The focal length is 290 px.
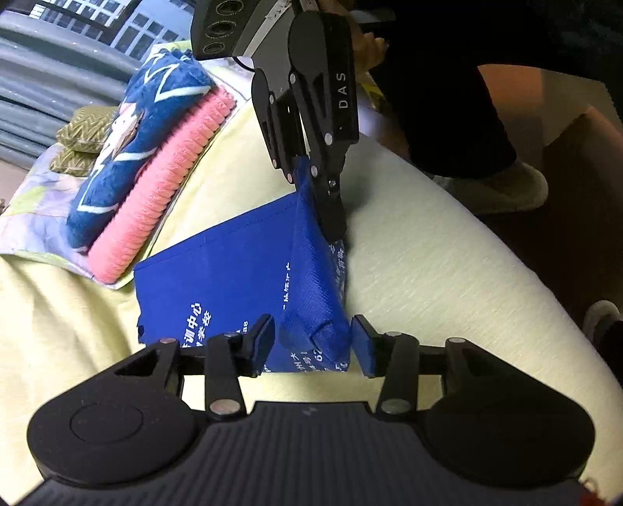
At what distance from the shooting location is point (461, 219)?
8.58 inches

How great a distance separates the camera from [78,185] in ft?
2.141

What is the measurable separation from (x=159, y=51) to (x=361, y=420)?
0.733 metres

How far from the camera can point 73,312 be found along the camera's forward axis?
0.372 meters

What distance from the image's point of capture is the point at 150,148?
470mm

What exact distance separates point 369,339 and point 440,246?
0.141 m

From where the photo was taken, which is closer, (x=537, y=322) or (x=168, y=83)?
(x=537, y=322)

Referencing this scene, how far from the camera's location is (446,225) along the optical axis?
22.1 centimetres

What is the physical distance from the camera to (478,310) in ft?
0.612

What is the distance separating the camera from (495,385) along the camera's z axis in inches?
2.45

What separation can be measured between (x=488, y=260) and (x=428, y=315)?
0.064 meters

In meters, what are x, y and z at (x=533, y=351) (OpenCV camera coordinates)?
(0.155, 0.066, 0.156)

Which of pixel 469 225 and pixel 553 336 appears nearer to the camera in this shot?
pixel 553 336

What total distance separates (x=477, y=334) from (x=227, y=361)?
0.174m

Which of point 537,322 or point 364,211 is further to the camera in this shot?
point 364,211

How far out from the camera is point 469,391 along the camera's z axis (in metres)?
0.062

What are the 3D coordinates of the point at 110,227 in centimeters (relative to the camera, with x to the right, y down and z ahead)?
(-44.6, -6.7, 52.4)

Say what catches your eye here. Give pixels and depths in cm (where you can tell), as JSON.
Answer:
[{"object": "blue fabric shopping bag", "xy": [233, 280]}, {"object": "pink knitted roll", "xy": [163, 194], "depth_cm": 52.1}, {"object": "blue patterned towel", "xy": [132, 132], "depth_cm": 46.0}, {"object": "slipper", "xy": [502, 187], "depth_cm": 45.7}]
